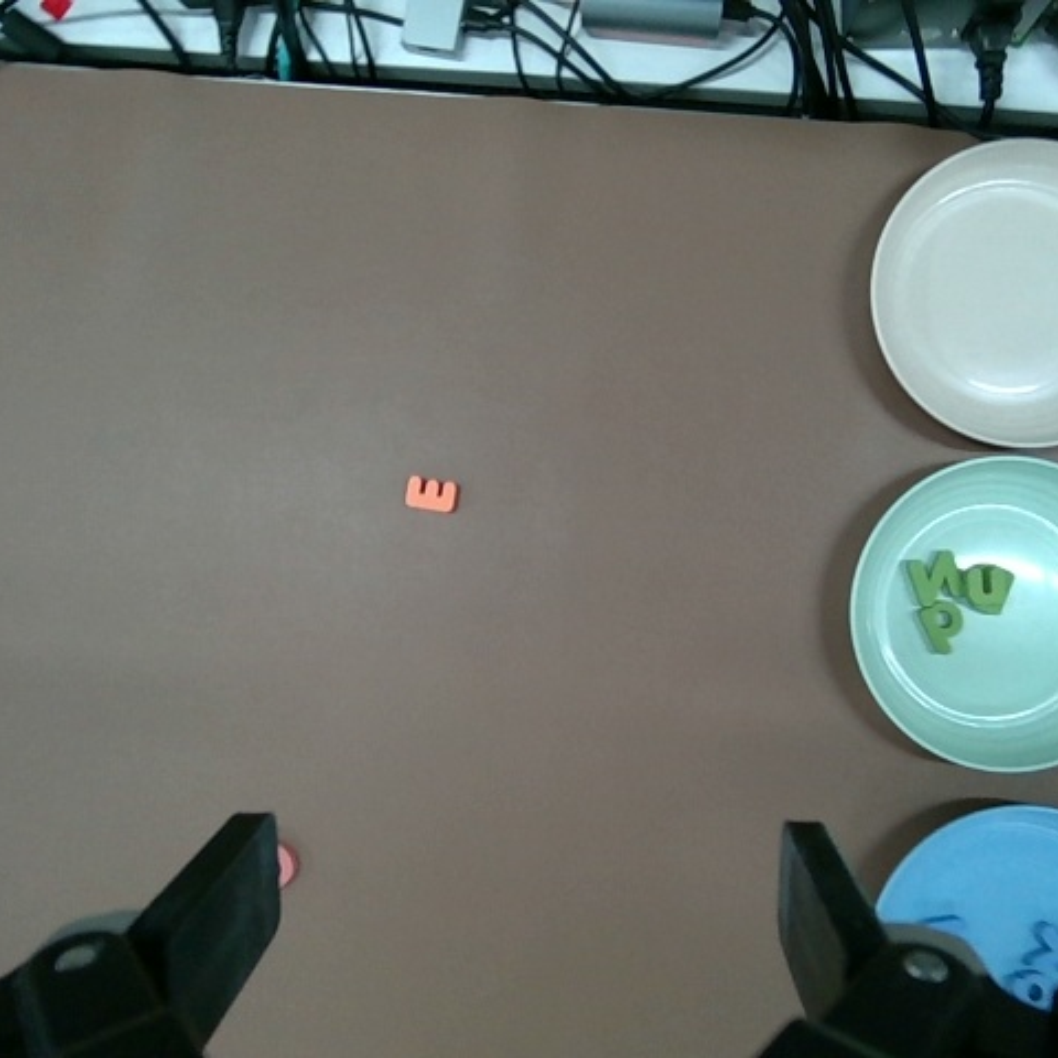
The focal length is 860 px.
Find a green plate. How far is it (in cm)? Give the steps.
Pixel: (1045, 677)
Edges: (1009, 457), (1009, 770)
Span in pixels = 770 - 457 = 313 px
True span ~ 19.8 cm
Depth = focal length * true span / span in pixels = 860 * 19.8 / 313 = 54.4 cm
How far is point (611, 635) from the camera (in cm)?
56.7
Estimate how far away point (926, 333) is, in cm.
56.1
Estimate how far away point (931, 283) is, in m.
0.562
